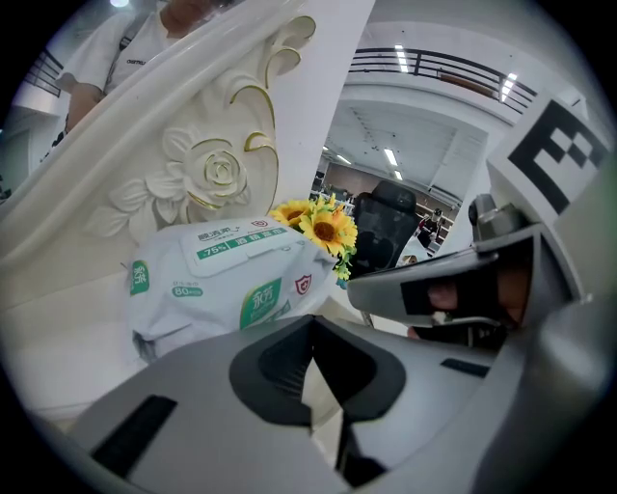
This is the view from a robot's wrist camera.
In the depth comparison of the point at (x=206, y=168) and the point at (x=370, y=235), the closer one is the point at (x=206, y=168).
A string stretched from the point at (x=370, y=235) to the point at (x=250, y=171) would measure 43 inches.
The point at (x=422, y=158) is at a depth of 117 inches.
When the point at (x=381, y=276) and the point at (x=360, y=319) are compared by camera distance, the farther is the point at (x=360, y=319).
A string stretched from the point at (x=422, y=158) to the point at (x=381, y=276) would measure 187 inches.
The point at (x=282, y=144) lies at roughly 8 inches from the camera.
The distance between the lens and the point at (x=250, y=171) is 6 inches.
